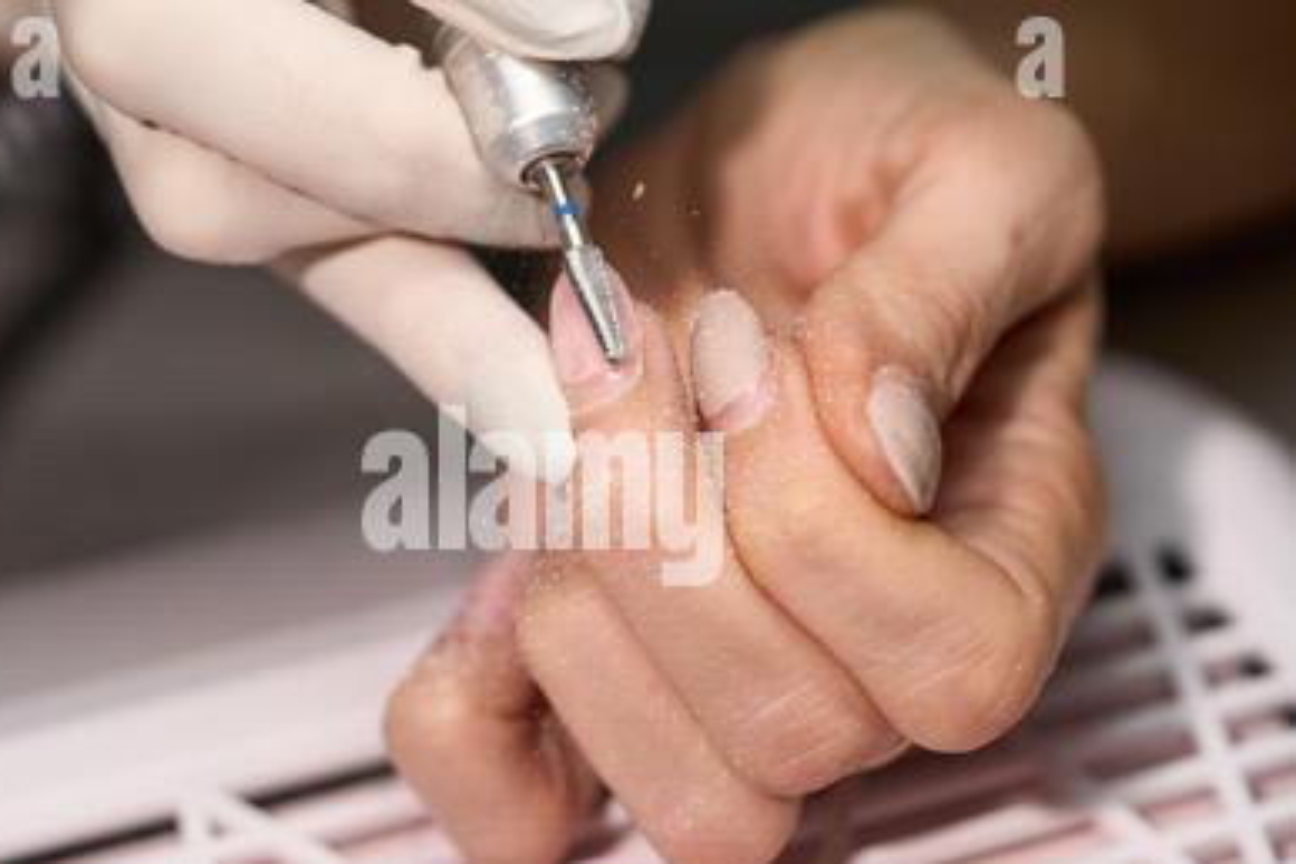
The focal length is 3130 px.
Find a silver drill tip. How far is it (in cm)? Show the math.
Pixel: (581, 259)
Edge pixels: (547, 162), (617, 363)
Apparent size = sqrt((617 - 547)^2 + (363 - 162)^2) = 213 px
Actual size ≈ 2.2 cm
Distance = focal length * actual size / apparent size = 3130 * 2.2 / 213 = 32.3 cm
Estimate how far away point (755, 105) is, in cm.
42.3
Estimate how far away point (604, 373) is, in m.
0.330
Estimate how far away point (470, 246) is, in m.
0.358
